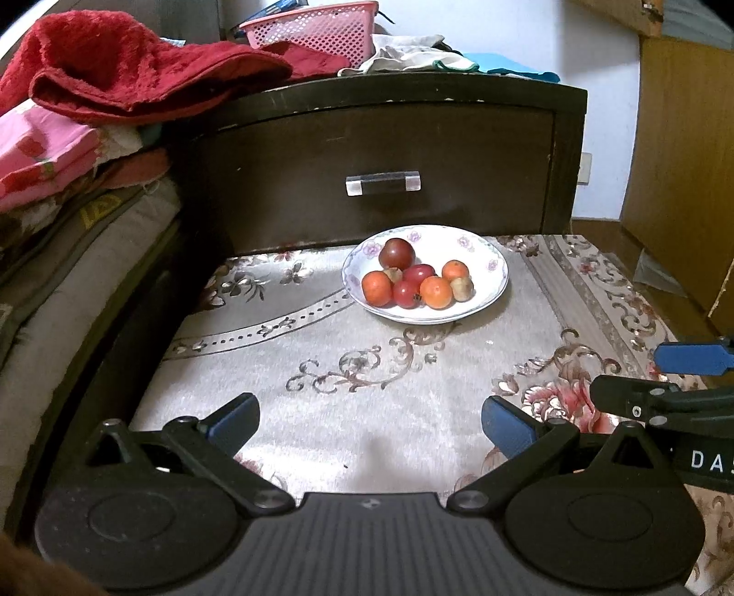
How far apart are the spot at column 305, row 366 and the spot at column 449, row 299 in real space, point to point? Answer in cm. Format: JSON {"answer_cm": 15.5}
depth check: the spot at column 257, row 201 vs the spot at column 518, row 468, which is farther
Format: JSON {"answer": "spot at column 257, row 201"}
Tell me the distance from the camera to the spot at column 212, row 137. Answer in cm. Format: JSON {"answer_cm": 35.2}
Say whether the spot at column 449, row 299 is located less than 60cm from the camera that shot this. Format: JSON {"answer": true}
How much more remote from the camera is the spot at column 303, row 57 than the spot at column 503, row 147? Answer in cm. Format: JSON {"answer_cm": 7.9}
